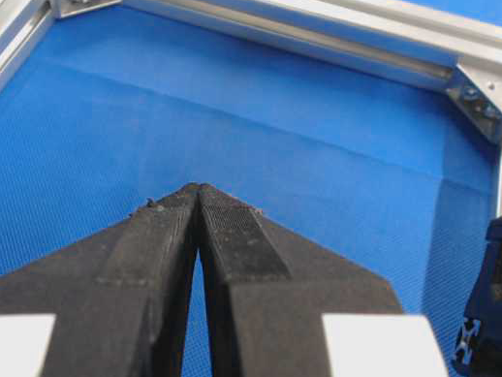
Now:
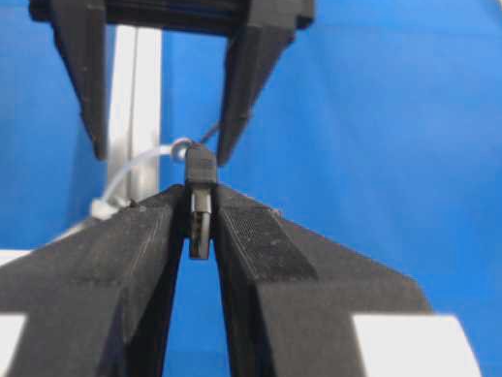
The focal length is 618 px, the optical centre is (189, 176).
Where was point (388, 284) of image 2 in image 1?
on the gripper
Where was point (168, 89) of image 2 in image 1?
out of view
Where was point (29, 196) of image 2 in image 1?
out of view
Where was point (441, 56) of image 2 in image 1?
out of view
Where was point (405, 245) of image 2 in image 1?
out of view
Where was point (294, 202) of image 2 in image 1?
out of view
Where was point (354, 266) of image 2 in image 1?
on the gripper
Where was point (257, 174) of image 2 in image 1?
out of view
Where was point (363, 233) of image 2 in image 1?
out of view
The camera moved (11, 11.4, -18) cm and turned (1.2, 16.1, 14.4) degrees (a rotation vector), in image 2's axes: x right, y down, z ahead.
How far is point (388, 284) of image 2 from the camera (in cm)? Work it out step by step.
In image 1: it moves with the camera, so can't triangulate
Depth ~ 7.4 cm
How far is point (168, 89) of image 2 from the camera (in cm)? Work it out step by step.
In image 1: out of view, so can't triangulate
Depth ~ 43.3 cm
